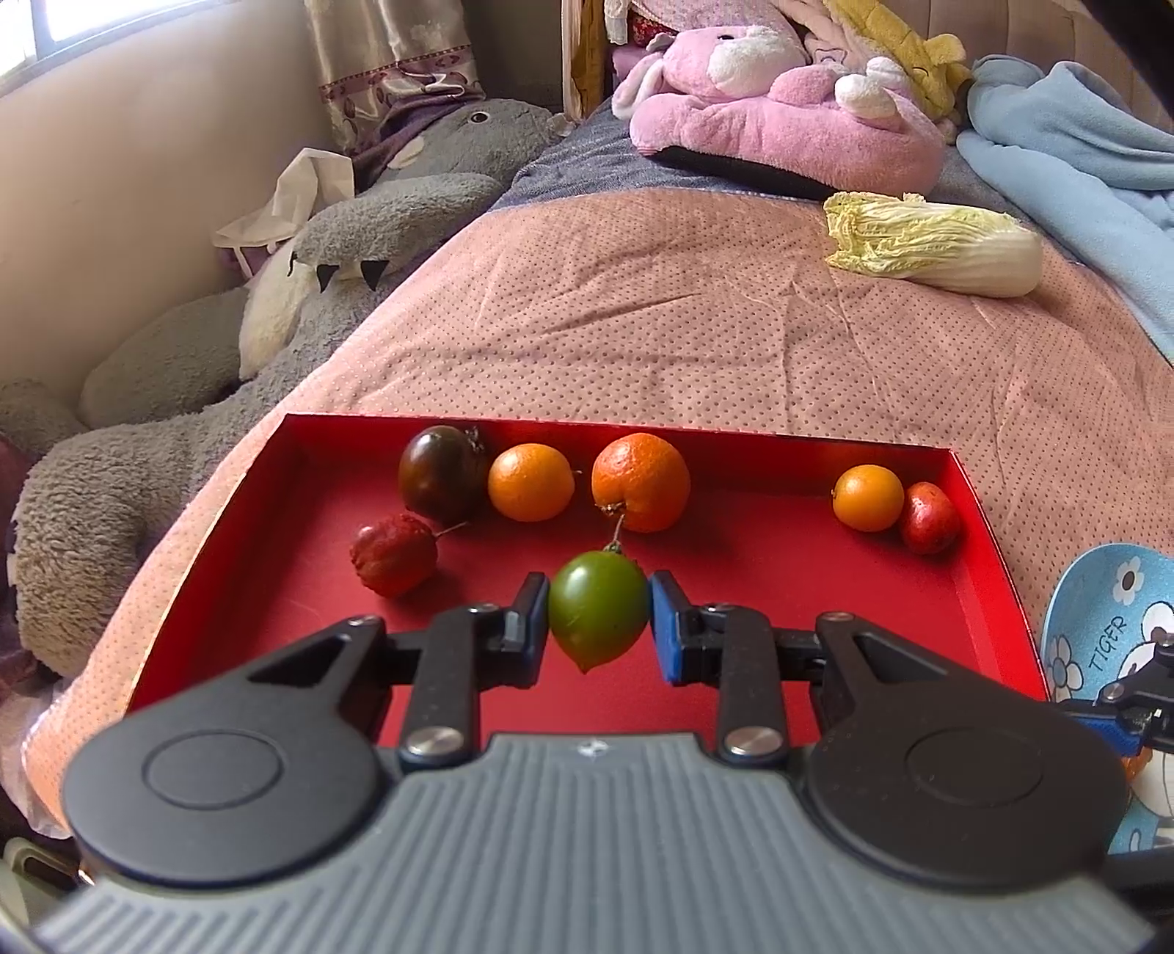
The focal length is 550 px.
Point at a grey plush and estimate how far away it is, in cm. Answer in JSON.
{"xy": [181, 362], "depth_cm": 69.7}
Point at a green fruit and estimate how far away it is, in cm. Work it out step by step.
Position in the image: (596, 607)
Edges: (569, 562), (627, 649)
Apparent size = √((627 − 569)² + (649 − 562)²) = 105 px
Physical size ≈ 2.8 cm
Distance from the camera = focal length × physical size ÷ apparent size = 550 × 2.8 ÷ 105 = 14.7 cm
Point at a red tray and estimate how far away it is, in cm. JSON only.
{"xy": [760, 538], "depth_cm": 22.7}
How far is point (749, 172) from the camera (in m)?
0.490
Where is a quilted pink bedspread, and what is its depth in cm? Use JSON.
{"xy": [650, 306], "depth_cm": 35.2}
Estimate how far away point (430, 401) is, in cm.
29.2
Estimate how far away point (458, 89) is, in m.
1.083
